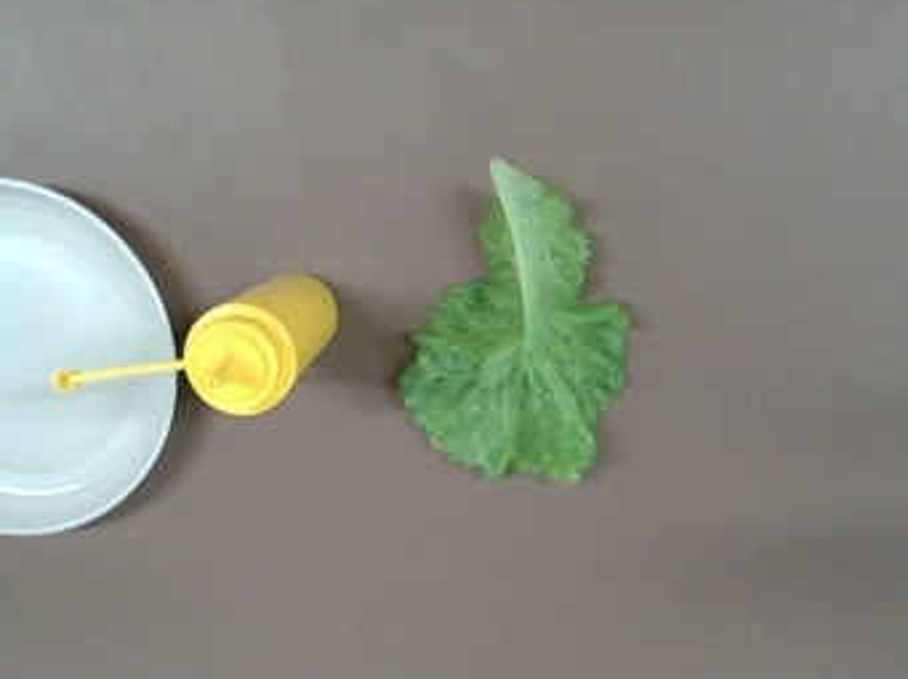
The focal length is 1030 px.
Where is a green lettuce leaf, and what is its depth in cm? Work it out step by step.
Position in the image: (515, 371)
Edges: (473, 466), (579, 228)
Span in the image = sqrt((579 - 473)**2 + (466 - 228)**2) = 261 px
Physical span ~ 13.9 cm
Depth = focal length * physical span / span in the image = 1030 * 13.9 / 261 = 54.9 cm
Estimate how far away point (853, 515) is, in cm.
56.0
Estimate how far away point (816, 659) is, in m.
0.58
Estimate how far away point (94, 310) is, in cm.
57.0
